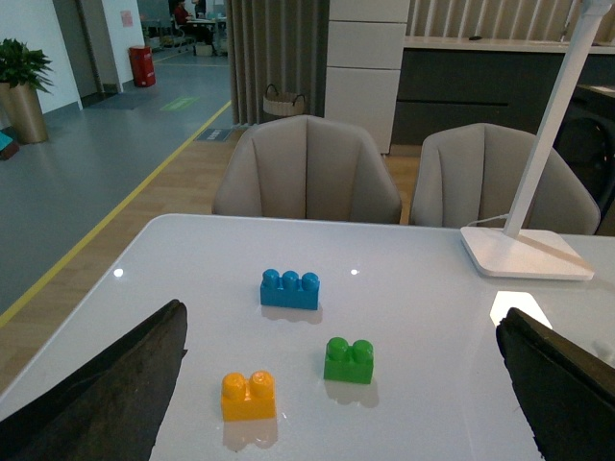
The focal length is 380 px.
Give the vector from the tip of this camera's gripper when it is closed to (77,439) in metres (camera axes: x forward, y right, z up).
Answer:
(-0.042, -0.045, -0.011)

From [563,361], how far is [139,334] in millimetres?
89

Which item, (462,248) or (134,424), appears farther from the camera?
(462,248)

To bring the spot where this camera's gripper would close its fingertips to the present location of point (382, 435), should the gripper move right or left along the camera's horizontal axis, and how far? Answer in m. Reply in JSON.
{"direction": "right", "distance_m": 0.080}

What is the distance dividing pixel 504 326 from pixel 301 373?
45.6cm

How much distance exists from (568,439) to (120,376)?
8.9 cm

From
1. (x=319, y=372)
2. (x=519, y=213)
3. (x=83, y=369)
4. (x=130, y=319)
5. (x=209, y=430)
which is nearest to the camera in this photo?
(x=83, y=369)

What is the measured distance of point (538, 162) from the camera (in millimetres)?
717

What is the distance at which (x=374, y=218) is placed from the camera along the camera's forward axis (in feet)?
3.193

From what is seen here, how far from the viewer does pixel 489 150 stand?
0.979m

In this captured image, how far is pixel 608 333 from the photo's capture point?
60.7 centimetres

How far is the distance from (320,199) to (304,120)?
200 millimetres

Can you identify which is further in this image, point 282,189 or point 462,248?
point 282,189

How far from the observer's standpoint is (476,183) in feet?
3.245

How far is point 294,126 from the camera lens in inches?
37.13

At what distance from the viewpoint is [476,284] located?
2.329 feet

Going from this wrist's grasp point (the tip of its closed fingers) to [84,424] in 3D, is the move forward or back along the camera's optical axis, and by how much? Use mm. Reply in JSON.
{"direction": "back", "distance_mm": 40}

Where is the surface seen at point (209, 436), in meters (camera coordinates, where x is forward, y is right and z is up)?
(0.438, -0.113, -0.231)

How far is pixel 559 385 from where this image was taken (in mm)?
78

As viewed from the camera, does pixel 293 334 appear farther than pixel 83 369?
Yes

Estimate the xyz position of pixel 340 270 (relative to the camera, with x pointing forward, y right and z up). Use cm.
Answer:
(73.2, 6.4, -6.6)

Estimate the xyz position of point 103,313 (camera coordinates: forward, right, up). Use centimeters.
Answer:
(61.6, -32.9, -12.6)

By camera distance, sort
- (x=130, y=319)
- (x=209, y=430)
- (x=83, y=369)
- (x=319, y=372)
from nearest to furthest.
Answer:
(x=83, y=369) → (x=209, y=430) → (x=319, y=372) → (x=130, y=319)

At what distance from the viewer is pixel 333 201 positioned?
99.0 cm

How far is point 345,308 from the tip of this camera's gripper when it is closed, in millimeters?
549

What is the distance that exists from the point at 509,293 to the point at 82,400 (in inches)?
29.56

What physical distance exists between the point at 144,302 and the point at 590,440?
2.167 ft
